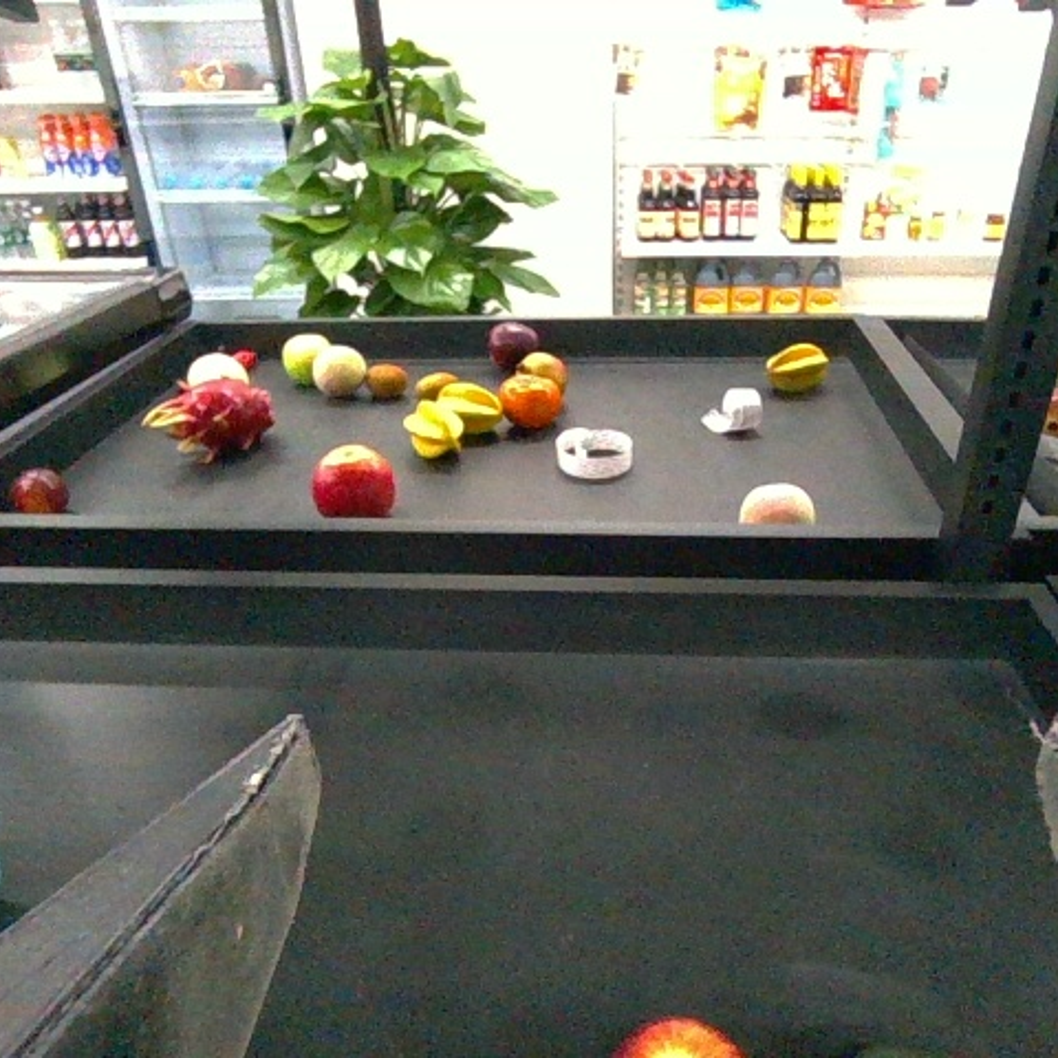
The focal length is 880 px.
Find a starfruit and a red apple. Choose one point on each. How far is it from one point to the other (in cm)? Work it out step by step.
Starfruit: at (799, 369), depth ~ 132.3 cm
Red apple: at (40, 490), depth ~ 102.5 cm
Offset in the image plane ~ 98.3 cm
Depth offset = 132.3 - 102.5 = 29.8 cm
Straight-line distance = sqrt(offset in the image plane**2 + depth offset**2) = sqrt(98.3**2 + 29.8**2) = 102.7 cm
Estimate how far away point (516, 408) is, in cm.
124.1
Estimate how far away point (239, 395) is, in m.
1.236
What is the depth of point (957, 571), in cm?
81.0
